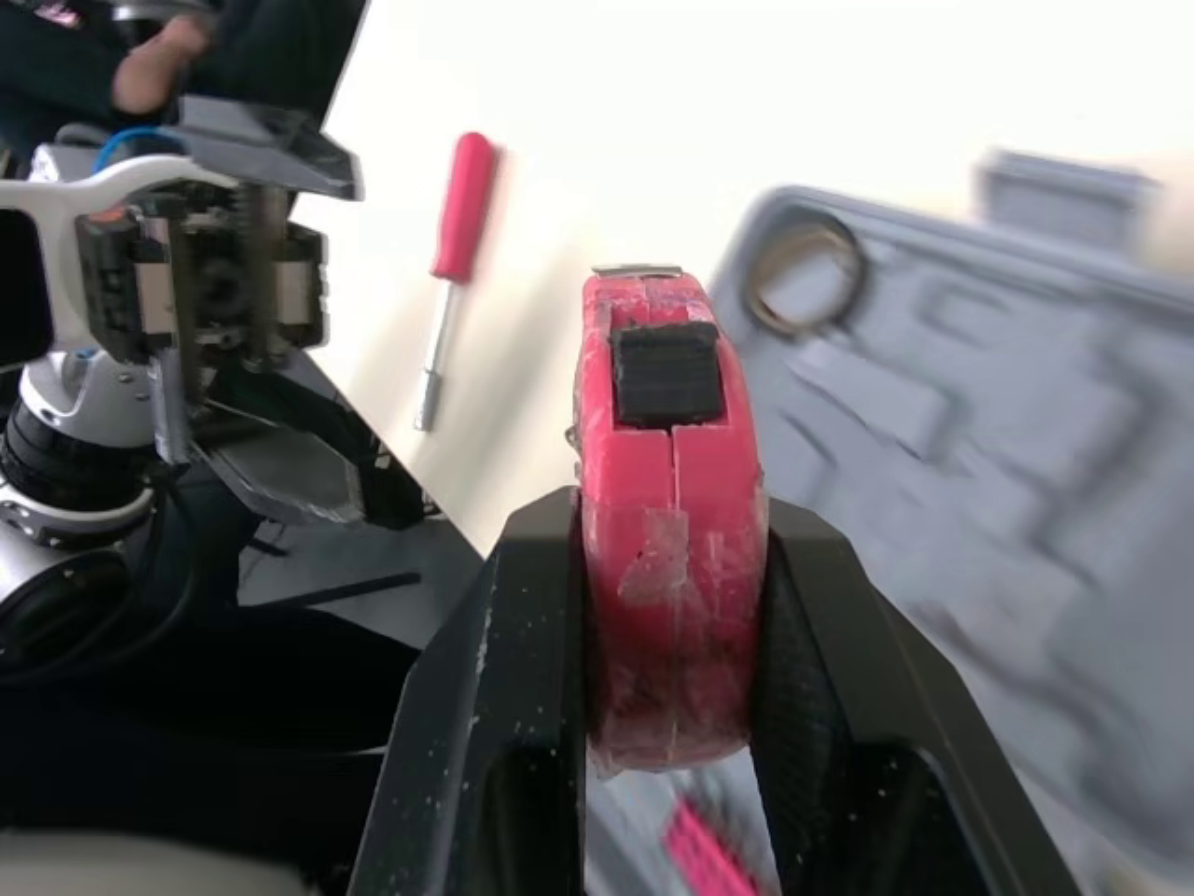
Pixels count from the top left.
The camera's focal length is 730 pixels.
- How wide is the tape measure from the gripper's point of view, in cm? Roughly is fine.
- 2 centimeters
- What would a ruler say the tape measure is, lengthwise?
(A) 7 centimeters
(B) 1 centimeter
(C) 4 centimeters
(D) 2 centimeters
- A
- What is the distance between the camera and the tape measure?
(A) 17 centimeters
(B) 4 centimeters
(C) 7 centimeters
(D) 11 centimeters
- C
